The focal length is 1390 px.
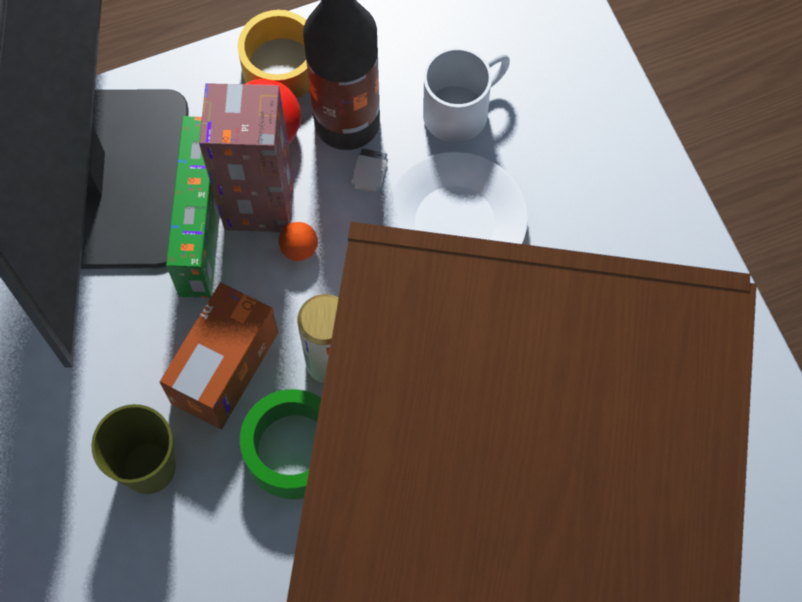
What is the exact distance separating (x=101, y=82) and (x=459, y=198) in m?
0.44

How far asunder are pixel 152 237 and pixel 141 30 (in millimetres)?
1158

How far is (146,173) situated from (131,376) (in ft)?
0.77

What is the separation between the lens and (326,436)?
2.222 feet

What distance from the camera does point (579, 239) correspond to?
1.53 meters

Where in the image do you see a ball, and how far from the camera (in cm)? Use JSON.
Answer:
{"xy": [298, 241], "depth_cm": 148.5}

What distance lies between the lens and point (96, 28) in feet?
4.84

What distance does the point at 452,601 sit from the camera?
2.127ft

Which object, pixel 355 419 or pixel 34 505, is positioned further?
pixel 34 505

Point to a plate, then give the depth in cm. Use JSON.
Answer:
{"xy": [457, 199], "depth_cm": 154.4}

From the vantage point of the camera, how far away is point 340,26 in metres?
1.36

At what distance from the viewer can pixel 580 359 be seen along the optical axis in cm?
69.2

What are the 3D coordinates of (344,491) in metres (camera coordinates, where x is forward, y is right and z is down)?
(0.668, -0.027, 0.091)

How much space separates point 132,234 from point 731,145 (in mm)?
1326

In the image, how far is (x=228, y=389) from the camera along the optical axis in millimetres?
1403

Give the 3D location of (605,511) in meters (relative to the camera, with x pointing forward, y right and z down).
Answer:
(0.664, 0.098, 0.101)

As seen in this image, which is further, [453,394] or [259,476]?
[259,476]

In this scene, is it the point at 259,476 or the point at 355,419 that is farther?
the point at 259,476

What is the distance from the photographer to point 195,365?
139.7 cm
